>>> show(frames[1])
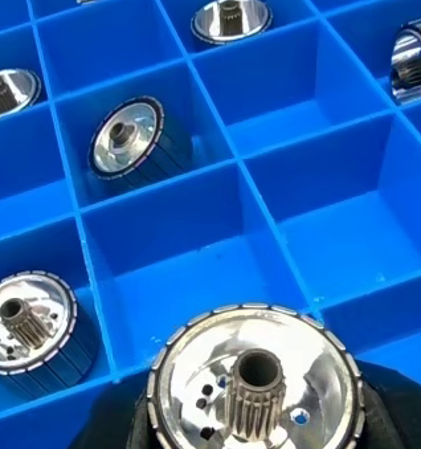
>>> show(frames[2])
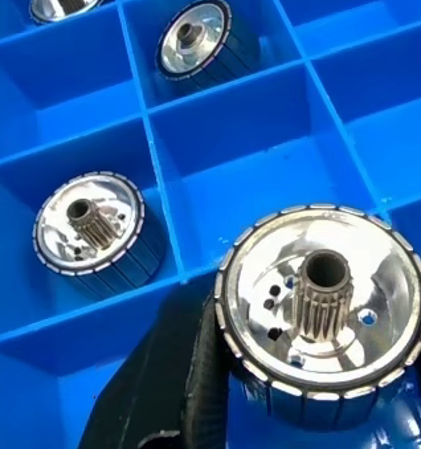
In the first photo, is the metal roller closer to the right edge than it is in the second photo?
no
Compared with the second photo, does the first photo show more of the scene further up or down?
up
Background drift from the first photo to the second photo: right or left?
right
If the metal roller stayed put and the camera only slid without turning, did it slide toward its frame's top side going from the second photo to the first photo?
yes
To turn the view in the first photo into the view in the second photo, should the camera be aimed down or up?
down
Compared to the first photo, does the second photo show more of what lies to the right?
no
